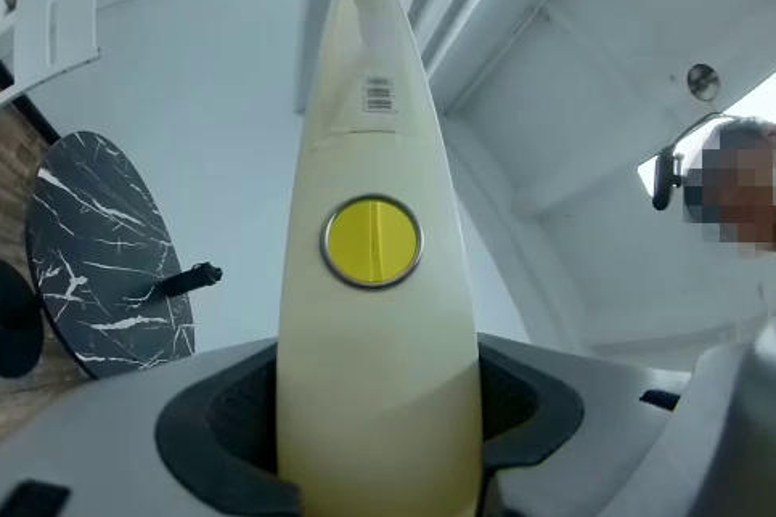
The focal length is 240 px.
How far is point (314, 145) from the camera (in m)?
0.117
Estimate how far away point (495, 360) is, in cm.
8.2
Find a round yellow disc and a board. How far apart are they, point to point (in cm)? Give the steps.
Round yellow disc: at (371, 241), depth ≈ 10.2 cm
Board: at (375, 135), depth ≈ 11.8 cm
Gap across the image ≈ 5.2 cm
Depth gap = 11.8 - 10.2 = 1.6 cm
Straight-line distance = sqrt(gap across the image^2 + depth gap^2) = sqrt(5.2^2 + 1.6^2) = 5.4 cm
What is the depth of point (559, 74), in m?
1.511
